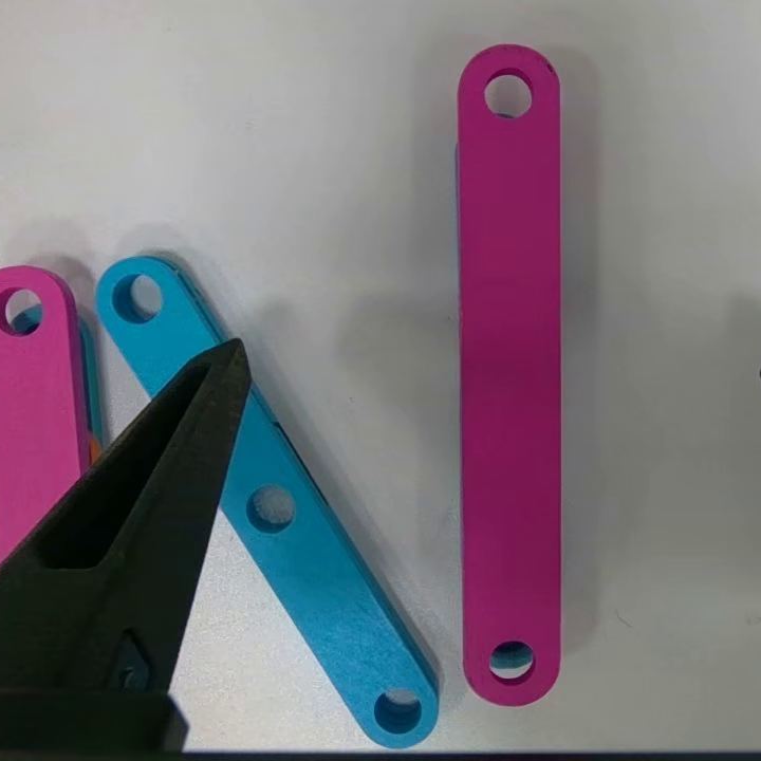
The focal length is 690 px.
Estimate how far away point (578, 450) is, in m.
0.148
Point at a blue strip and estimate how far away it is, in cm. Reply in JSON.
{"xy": [314, 569], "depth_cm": 14.3}
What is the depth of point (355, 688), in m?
0.144
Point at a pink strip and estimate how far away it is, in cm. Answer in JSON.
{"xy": [506, 146], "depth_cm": 13.2}
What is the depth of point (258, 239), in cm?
14.6
